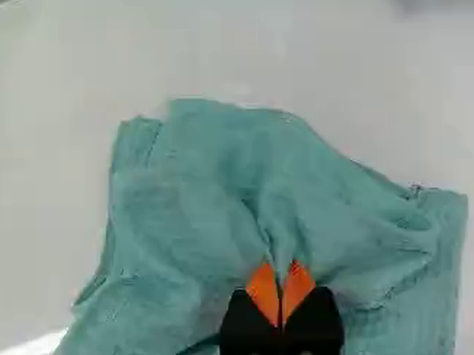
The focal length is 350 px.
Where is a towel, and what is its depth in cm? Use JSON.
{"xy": [226, 189], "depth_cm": 19.3}
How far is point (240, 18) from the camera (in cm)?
27.8
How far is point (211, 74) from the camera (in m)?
0.260
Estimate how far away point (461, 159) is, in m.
0.239
